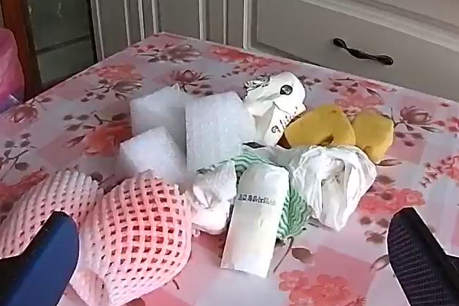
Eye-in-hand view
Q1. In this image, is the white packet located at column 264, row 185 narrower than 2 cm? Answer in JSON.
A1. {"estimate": false}

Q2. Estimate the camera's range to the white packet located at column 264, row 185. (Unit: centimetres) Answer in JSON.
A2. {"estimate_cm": 35.3}

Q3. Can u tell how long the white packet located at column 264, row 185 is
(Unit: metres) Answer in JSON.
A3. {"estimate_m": 0.091}

